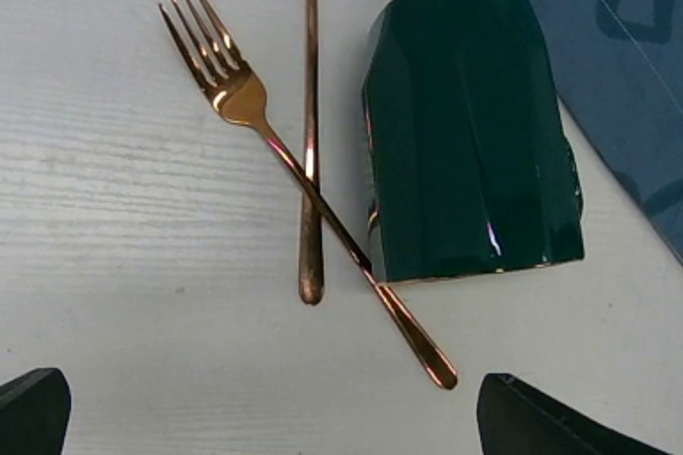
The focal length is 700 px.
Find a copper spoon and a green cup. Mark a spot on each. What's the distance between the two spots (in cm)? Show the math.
Copper spoon: at (310, 82), depth ≈ 30.6 cm
Green cup: at (466, 127), depth ≈ 24.9 cm
Gap across the image ≈ 6.5 cm
Depth gap = 30.6 − 24.9 = 5.7 cm
Total distance = √(gap across the image² + depth gap²) = √(6.5² + 5.7²) = 8.6 cm
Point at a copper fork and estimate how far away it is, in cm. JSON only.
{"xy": [226, 73], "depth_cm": 29.7}
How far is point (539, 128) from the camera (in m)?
0.25
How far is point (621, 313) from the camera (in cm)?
34.7
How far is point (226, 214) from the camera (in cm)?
30.4
